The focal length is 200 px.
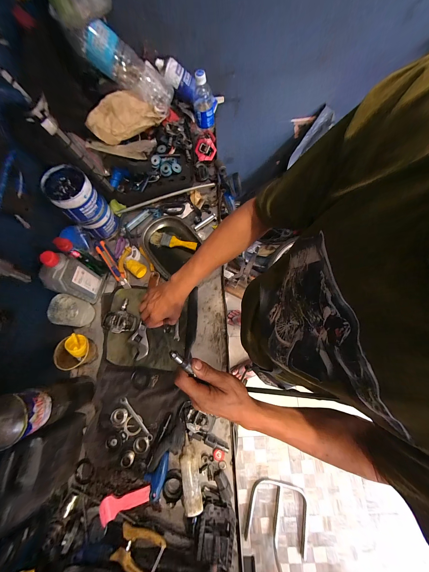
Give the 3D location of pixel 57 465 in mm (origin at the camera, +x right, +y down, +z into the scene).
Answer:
(-304, 346, 360)

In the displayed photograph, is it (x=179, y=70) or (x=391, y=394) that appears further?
(x=179, y=70)

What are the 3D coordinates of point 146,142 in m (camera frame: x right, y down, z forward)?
(-0.206, -0.419, 0.620)

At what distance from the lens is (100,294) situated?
570mm

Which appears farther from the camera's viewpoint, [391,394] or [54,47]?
[54,47]

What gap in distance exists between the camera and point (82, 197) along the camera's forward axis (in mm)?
481

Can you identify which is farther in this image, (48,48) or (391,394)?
(48,48)

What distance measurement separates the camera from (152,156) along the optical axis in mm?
630

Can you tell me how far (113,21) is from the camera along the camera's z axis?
1.761ft

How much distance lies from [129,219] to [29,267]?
314 millimetres

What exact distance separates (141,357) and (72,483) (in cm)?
30.3

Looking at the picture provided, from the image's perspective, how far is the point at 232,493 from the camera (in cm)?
38.4

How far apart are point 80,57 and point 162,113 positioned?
22.4cm

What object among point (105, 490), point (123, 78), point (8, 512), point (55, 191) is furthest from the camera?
point (123, 78)

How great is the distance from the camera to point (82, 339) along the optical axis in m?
0.45

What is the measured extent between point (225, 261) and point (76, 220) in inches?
15.89

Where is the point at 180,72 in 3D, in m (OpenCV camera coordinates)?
(-0.110, -0.647, 0.656)

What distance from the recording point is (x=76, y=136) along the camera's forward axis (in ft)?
1.79

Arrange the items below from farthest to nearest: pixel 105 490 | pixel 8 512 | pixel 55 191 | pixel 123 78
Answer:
pixel 123 78, pixel 55 191, pixel 105 490, pixel 8 512

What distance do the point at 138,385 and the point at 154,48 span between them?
90.6 cm

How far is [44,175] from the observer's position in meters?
0.47

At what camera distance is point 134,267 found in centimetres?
57.2

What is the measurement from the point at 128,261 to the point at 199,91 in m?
0.61
